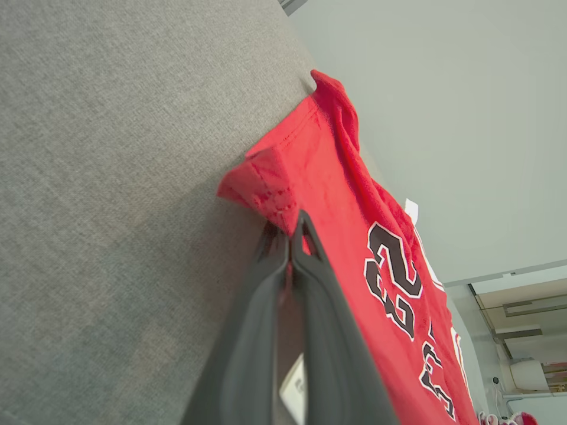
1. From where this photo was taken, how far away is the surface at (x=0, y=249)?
The camera is separated from the surface at (x=0, y=249) by 97 mm.
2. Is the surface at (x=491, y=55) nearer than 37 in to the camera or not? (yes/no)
yes
